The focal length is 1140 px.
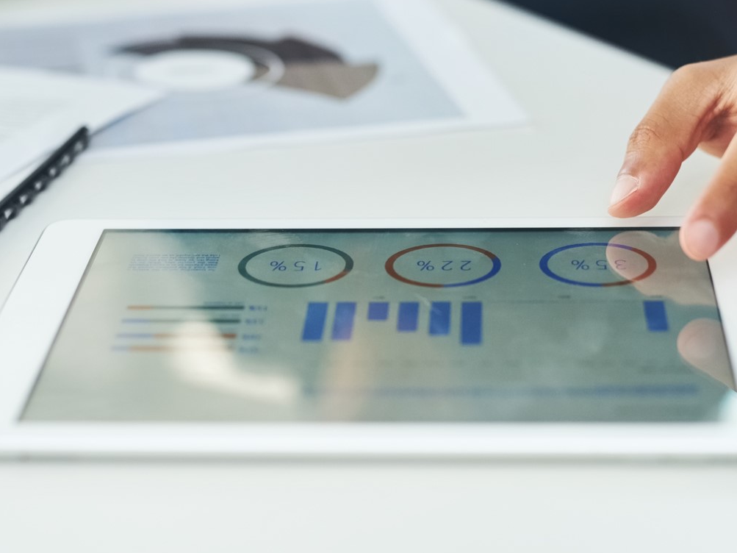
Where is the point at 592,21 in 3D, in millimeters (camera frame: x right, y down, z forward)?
(198, -225, 992)

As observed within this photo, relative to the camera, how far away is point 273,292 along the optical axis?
39 cm

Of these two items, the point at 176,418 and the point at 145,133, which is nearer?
the point at 176,418

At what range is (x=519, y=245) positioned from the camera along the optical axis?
42 cm

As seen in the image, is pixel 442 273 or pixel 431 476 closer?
pixel 431 476

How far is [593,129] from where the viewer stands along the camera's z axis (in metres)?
0.55

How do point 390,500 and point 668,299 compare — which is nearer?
point 390,500

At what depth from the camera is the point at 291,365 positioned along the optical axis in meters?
0.35

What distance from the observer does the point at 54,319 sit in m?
0.38

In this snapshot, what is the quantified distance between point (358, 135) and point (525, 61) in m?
0.15

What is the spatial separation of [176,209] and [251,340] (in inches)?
5.2

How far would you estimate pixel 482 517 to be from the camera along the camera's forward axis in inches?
11.9

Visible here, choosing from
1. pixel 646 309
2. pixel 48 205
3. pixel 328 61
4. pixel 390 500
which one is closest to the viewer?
pixel 390 500

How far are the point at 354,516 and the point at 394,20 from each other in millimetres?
484

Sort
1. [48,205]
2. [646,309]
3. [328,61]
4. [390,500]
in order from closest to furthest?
[390,500] → [646,309] → [48,205] → [328,61]

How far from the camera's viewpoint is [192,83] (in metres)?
0.63

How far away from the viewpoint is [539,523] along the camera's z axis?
0.30 m

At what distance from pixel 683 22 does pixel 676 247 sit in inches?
24.5

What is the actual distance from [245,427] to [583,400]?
3.8 inches

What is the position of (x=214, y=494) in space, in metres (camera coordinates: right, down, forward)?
(-0.04, 0.06, 0.31)

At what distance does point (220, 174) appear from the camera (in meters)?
0.51

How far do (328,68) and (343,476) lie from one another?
370 millimetres

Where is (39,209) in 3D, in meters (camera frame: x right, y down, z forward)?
(-0.14, -0.03, 0.48)
